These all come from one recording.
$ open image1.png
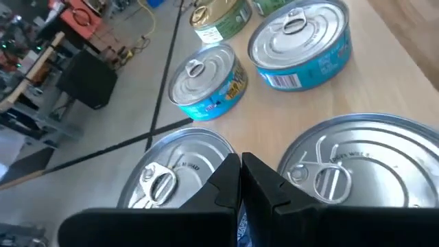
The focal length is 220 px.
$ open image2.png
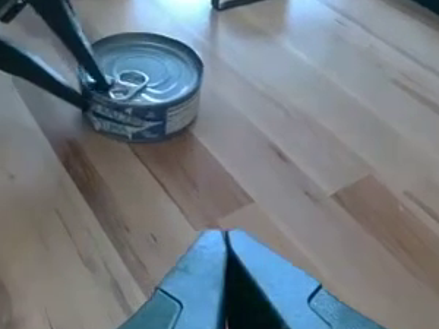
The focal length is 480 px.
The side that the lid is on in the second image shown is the left.
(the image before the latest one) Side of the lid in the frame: right.
